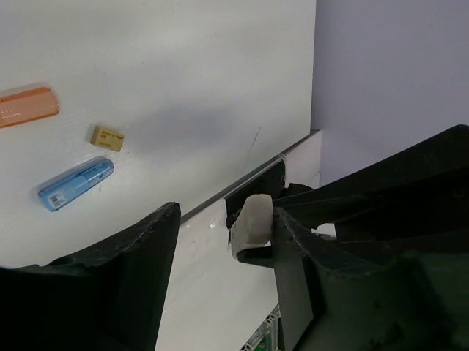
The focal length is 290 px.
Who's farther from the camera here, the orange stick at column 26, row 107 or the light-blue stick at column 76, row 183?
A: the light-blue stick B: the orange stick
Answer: A
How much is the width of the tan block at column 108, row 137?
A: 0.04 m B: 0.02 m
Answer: B
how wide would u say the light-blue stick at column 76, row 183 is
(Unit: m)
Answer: 0.03 m
